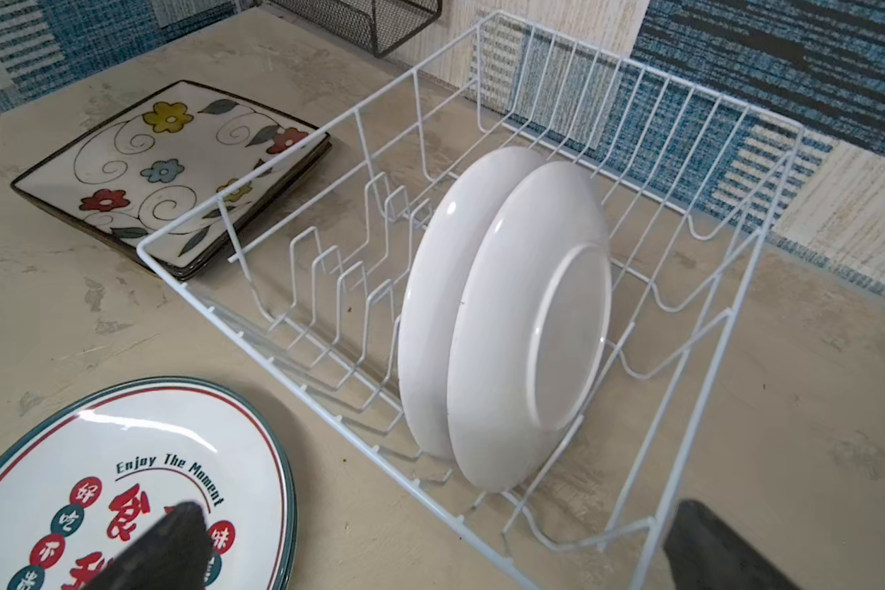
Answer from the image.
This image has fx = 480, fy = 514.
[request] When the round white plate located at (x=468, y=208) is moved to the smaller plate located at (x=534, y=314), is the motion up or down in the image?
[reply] Down.
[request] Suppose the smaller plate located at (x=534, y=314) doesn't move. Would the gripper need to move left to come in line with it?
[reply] Nope.
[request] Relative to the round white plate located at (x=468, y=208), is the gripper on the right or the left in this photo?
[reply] Left.
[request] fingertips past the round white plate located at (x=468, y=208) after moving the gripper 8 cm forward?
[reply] Nope.
